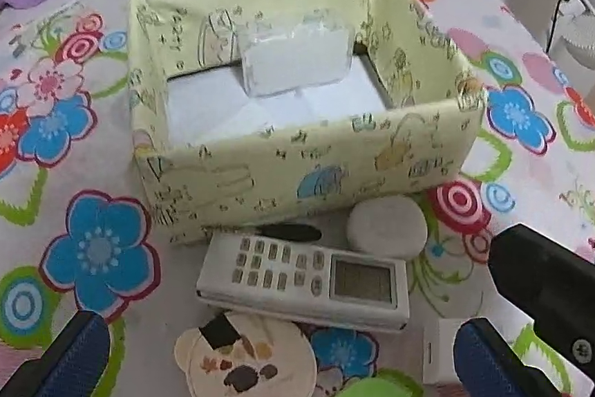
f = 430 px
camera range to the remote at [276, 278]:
232 millimetres.
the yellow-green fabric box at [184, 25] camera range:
286 millimetres.
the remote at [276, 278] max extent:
119 millimetres.
